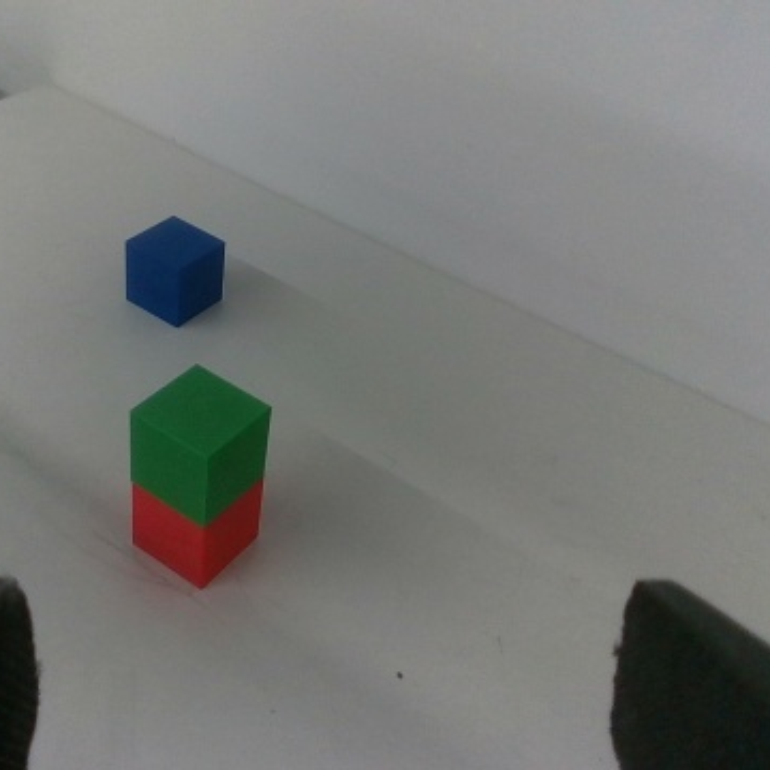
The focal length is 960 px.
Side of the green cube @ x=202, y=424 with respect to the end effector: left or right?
Left.
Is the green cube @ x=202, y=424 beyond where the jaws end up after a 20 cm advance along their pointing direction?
Yes.
